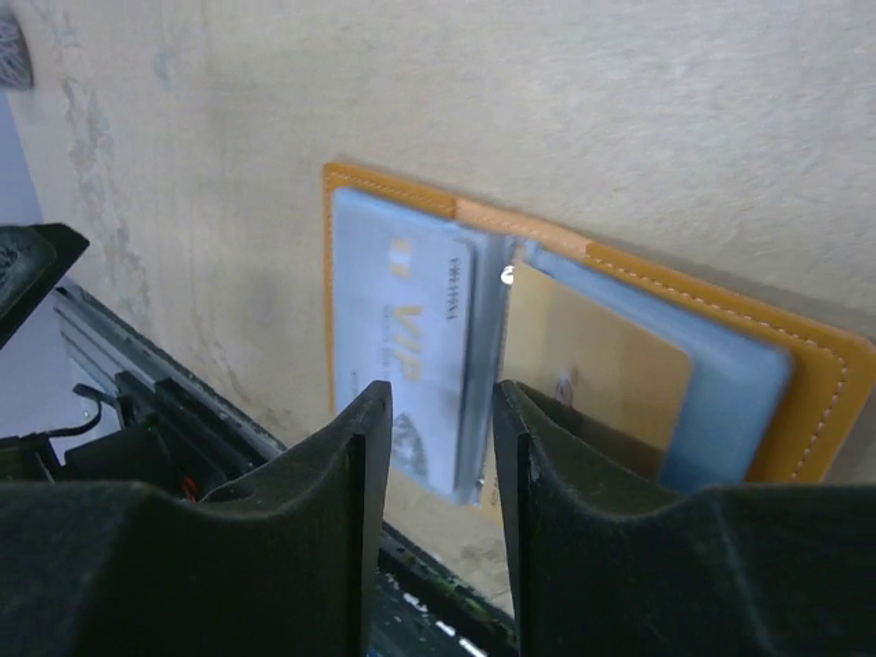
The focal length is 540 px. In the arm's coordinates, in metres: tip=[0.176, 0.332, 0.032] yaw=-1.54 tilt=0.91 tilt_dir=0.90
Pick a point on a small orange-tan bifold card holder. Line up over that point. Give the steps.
Small orange-tan bifold card holder: at (709, 375)
Going straight down, the gripper lands at: (464, 383)
Offset right in the image ≈ 0.066 m
Offset up in the image ≈ 0.023 m
Image right, in the arm's axes = (cos(yaw), sin(yaw)) = (cos(-1.54), sin(-1.54)) = (0.031, -1.000)
Image up, in the arm's axes = (-sin(yaw), cos(yaw)) = (1.000, 0.031)
Move = offset right × image right + offset up × image up = 0.066 × (0.031, -1.000) + 0.023 × (1.000, 0.031) = (0.025, -0.065) m
Target = tip + move = (0.176, 0.332) + (0.025, -0.065) = (0.201, 0.267) m
Distance to move = √(0.025² + (-0.065)²) = 0.070 m
Lined up before the move (within 0.02 m)? 0.070 ≥ 0.02, so no
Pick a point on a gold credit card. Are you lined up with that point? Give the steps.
Gold credit card: at (572, 349)
Going straight down, the gripper lands at: (464, 383)
Offset right in the image ≈ 0.033 m
Offset up in the image ≈ 0.018 m
Image right, in the arm's axes = (cos(yaw), sin(yaw)) = (cos(-1.54), sin(-1.54)) = (0.031, -1.000)
Image up, in the arm's axes = (-sin(yaw), cos(yaw)) = (1.000, 0.031)
Move = offset right × image right + offset up × image up = 0.033 × (0.031, -1.000) + 0.018 × (1.000, 0.031) = (0.019, -0.032) m
Target = tip + move = (0.176, 0.332) + (0.019, -0.032) = (0.195, 0.300) m
Distance to move = √(0.019² + (-0.032)²) = 0.037 m
Lined up (within 0.02 m)? 0.037 ≥ 0.02, so no
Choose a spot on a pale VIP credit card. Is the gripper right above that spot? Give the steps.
Pale VIP credit card: at (403, 273)
Going straight down, the gripper lands at: (464, 383)
Offset right in the image ≈ -0.022 m
Offset up in the image ≈ 0.029 m
Image right, in the arm's axes = (cos(yaw), sin(yaw)) = (cos(-1.54), sin(-1.54)) = (0.031, -1.000)
Image up, in the arm's axes = (-sin(yaw), cos(yaw)) = (1.000, 0.031)
Move = offset right × image right + offset up × image up = -0.022 × (0.031, -1.000) + 0.029 × (1.000, 0.031) = (0.028, 0.023) m
Target = tip + move = (0.176, 0.332) + (0.028, 0.023) = (0.204, 0.355) m
Distance to move = √(0.028² + 0.023²) = 0.036 m
Lined up (within 0.02 m)? 0.036 ≥ 0.02, so no
